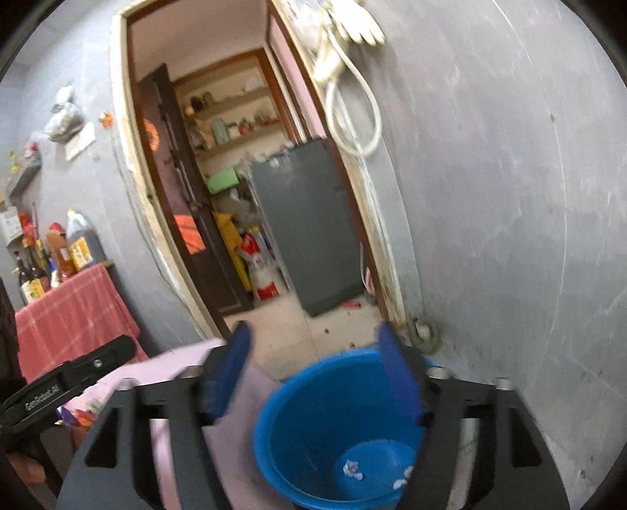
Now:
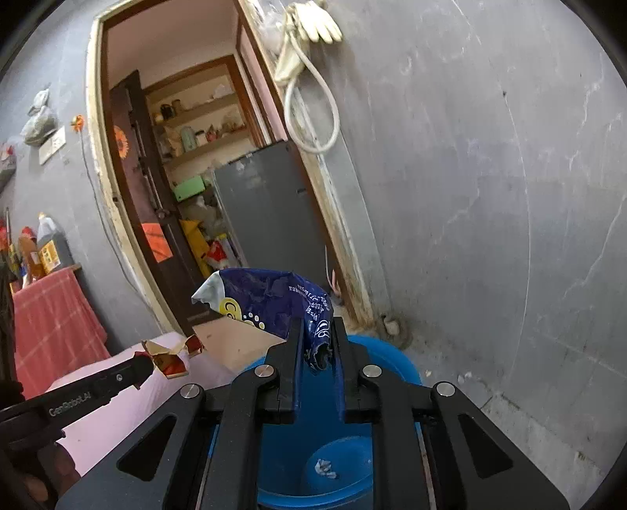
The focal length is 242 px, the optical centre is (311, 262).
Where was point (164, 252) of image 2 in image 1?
[197, 244]
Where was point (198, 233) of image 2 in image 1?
[231, 225]
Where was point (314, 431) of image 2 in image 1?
[346, 434]
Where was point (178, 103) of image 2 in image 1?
[209, 95]
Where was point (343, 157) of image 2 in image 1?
[383, 159]
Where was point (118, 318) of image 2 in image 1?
[151, 313]
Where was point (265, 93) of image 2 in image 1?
[299, 88]
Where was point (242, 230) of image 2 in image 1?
[279, 227]
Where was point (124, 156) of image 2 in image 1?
[155, 149]
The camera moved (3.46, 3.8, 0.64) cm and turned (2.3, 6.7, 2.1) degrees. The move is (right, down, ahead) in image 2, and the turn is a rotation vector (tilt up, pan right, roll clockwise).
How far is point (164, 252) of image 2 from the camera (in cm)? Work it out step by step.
Match in image 1: (197, 244)
Lens distortion: too large to triangulate
Depth ≈ 137.6 cm
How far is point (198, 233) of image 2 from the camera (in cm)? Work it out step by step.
Match in image 1: (231, 225)
Lens distortion: too large to triangulate
Depth ≈ 154.9 cm
